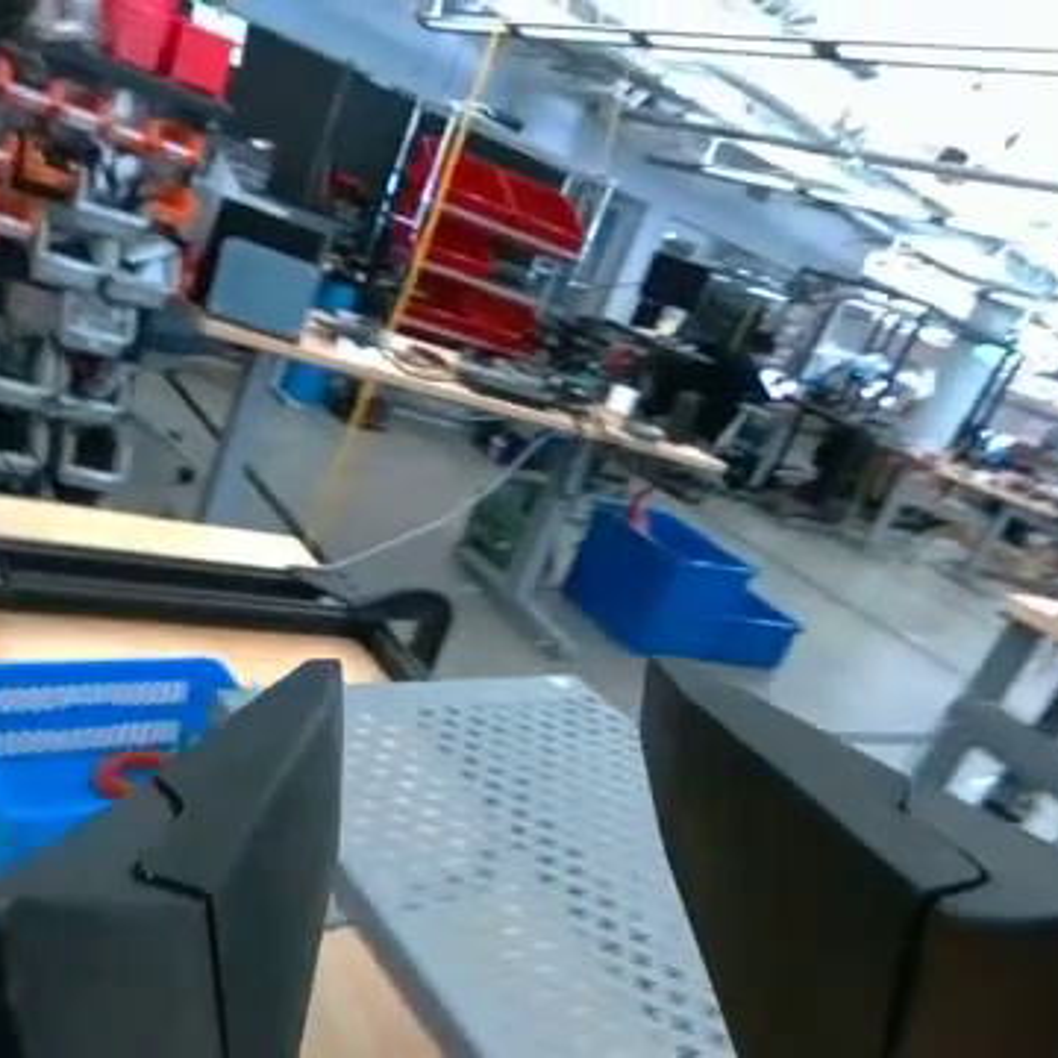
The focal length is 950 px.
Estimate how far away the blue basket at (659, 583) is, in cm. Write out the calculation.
Real size ≈ 51.2 cm
Edges: (585, 537), (708, 618)
Size in pixels = sqrt((708 - 585)^2 + (618 - 537)^2) = 147 px
Depth = focal length * real size / size in pixels = 950 * 51.2 / 147 = 330.9 cm
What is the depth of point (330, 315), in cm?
257.1
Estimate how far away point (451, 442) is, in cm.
490.4
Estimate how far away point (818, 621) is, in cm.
438.5
